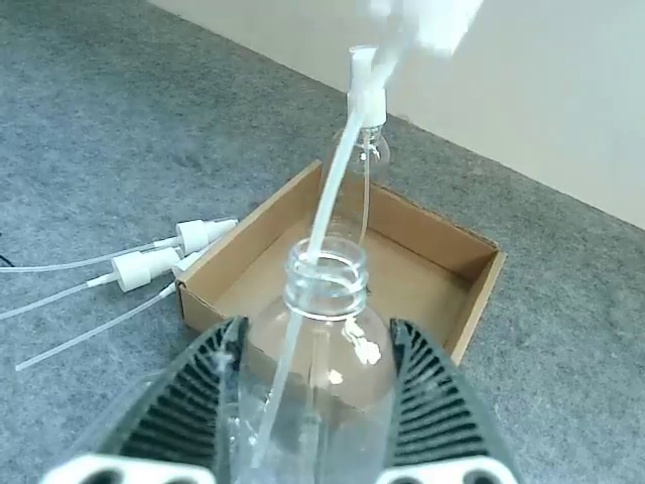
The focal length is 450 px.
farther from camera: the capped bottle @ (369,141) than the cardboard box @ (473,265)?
No.
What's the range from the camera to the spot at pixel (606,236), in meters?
0.404 m.
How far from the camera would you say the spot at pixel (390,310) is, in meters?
0.310 m.
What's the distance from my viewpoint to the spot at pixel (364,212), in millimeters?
317 mm.
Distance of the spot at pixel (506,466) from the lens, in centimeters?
7.5 cm.
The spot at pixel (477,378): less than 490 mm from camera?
Yes.
